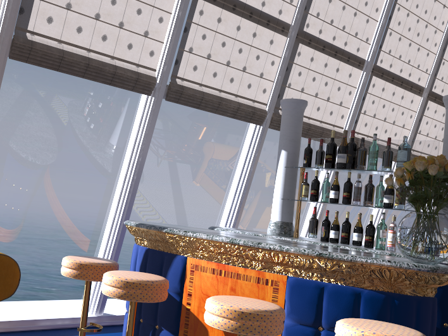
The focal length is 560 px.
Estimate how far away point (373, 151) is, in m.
4.04
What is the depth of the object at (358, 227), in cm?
412.2
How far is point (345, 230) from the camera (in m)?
4.14
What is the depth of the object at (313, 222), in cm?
434.3
